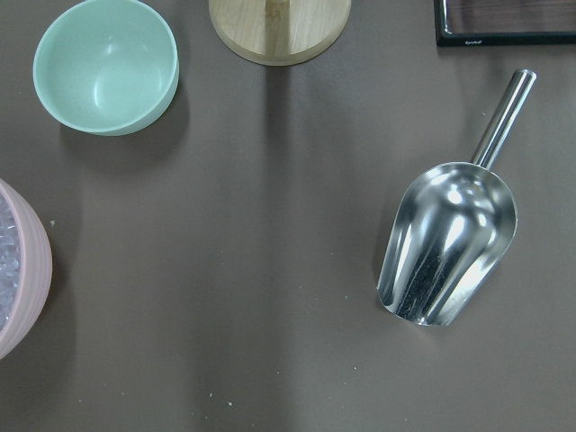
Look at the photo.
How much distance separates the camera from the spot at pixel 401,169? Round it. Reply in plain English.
The image puts the spot at pixel 401,169 at a depth of 40 centimeters.
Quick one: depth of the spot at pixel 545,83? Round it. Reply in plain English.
The spot at pixel 545,83 is at a depth of 41 centimeters.
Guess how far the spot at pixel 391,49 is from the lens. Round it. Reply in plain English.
Relative to the camera, the spot at pixel 391,49 sits at a depth of 42 centimeters.
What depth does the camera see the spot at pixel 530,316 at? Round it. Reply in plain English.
From the viewpoint of this photo, the spot at pixel 530,316 is 38 centimeters away.
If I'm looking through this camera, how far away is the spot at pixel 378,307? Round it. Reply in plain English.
The range from the camera to the spot at pixel 378,307 is 38 centimeters.
